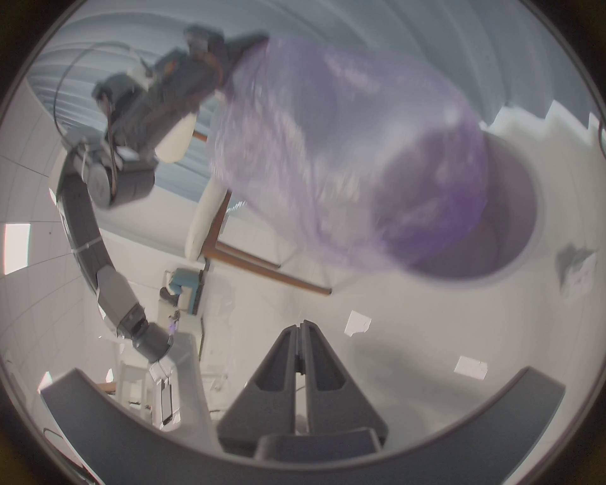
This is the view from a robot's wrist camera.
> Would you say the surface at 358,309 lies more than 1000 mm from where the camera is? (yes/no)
No
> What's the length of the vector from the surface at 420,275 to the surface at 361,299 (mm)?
Around 176 mm.
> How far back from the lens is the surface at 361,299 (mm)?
Close to 438 mm.
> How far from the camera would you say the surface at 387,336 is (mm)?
The camera is 342 mm from the surface at 387,336.
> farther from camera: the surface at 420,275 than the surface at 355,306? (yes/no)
No
